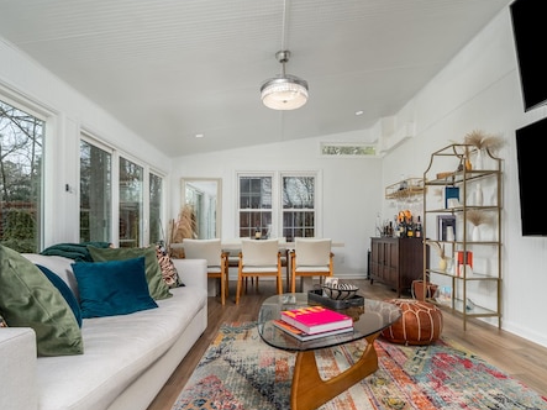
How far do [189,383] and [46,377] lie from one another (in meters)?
1.02

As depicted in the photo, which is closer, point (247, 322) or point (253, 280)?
point (247, 322)

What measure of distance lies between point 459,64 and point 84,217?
4.38 metres

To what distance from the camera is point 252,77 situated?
3.81 metres

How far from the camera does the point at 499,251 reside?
3.10m

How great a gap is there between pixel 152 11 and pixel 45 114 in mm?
1370

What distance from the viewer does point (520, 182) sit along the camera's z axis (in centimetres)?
267

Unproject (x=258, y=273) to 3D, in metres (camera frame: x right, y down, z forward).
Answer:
(-0.18, 0.92, 4.54)

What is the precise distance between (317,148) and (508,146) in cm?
403

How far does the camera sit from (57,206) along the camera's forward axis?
315cm

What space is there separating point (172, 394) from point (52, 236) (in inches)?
75.6

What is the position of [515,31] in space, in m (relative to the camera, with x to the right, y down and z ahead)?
(1.84, -1.31, 2.59)

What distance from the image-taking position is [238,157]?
6.88 metres

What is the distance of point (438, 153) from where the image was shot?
4015 mm

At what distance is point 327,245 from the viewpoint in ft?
15.0

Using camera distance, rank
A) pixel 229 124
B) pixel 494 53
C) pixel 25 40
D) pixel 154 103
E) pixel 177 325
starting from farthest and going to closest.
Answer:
pixel 229 124
pixel 154 103
pixel 494 53
pixel 25 40
pixel 177 325

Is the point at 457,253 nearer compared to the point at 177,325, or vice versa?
the point at 177,325

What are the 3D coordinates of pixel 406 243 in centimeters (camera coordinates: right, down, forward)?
(189, 56, 474)

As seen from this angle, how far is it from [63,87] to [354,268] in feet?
17.7

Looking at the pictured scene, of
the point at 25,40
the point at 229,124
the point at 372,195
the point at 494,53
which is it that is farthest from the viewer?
the point at 372,195

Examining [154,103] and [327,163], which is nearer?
[154,103]

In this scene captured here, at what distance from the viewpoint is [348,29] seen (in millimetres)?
3106

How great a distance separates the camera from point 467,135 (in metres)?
3.65
